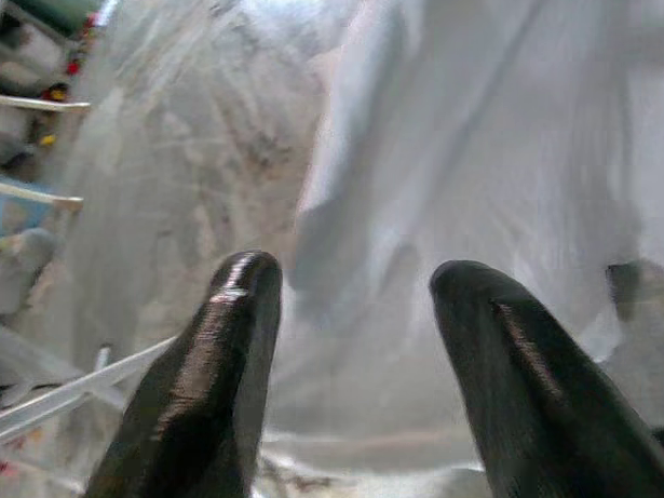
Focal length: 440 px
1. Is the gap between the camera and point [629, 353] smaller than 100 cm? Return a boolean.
true
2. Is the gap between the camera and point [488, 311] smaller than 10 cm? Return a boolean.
true
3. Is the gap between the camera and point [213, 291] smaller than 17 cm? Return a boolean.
true
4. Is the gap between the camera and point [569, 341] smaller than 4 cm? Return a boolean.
false
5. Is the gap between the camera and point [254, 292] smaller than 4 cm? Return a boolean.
false
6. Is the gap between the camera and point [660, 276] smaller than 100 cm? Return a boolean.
true
